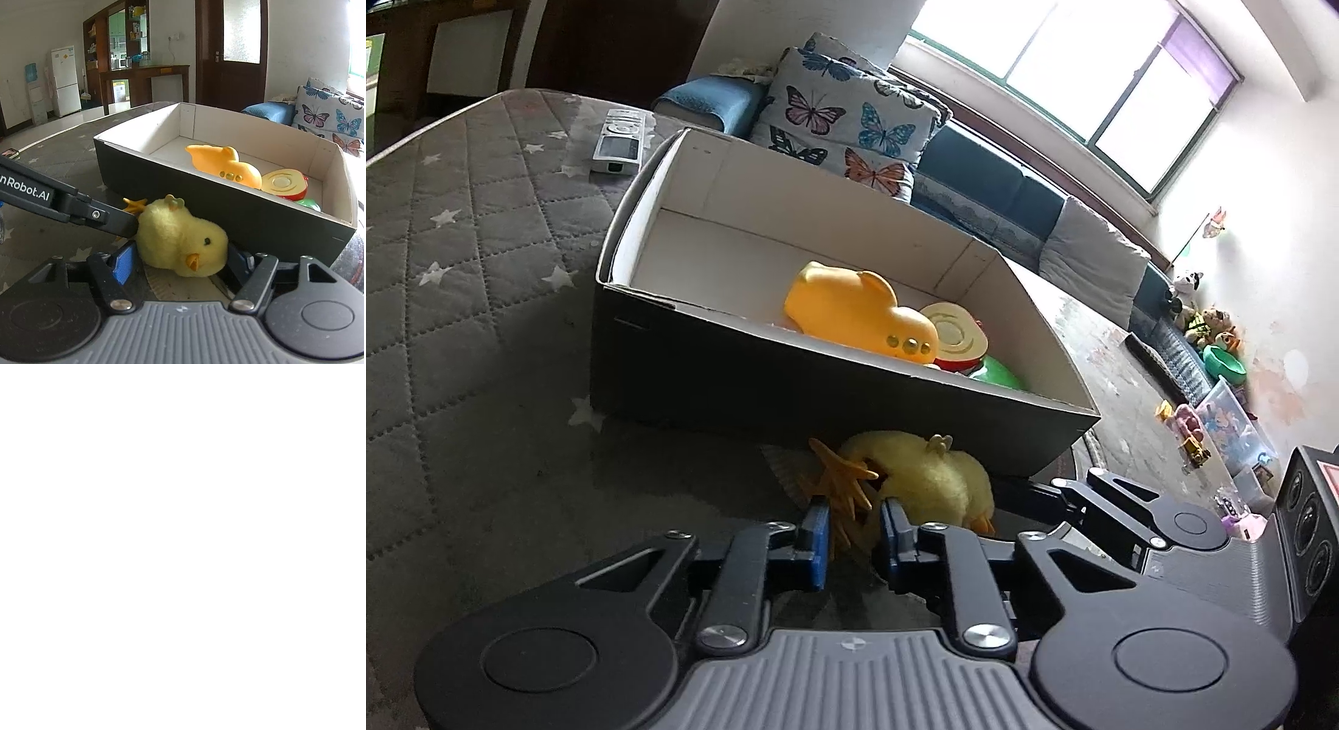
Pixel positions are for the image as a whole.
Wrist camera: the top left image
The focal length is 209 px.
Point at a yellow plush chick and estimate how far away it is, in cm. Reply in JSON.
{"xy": [179, 241], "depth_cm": 12.6}
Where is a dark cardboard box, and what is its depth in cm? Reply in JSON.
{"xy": [210, 201], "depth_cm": 17.1}
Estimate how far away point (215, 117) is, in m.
0.329
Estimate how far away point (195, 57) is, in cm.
206.6
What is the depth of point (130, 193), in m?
0.239
